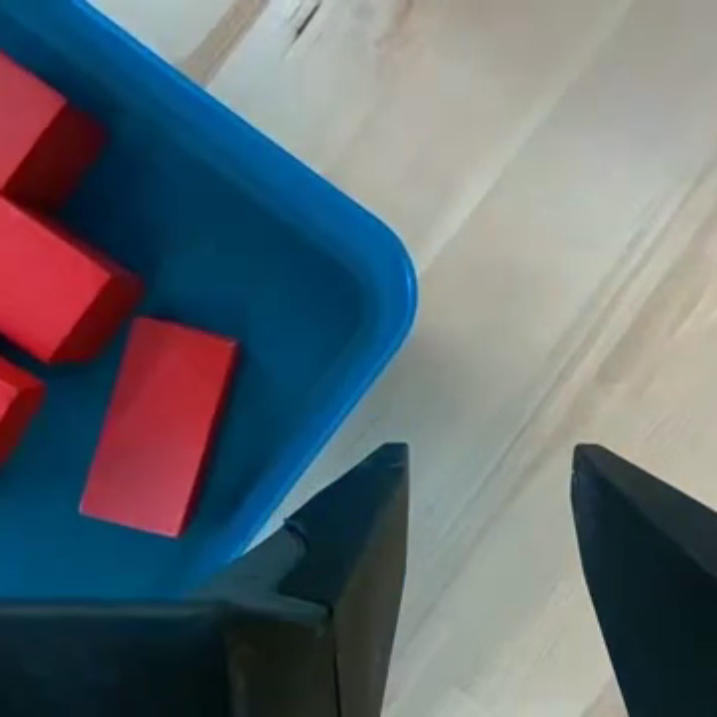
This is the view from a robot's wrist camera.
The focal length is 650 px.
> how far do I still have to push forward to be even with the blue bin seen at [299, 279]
Around 10.0 centimeters forward.
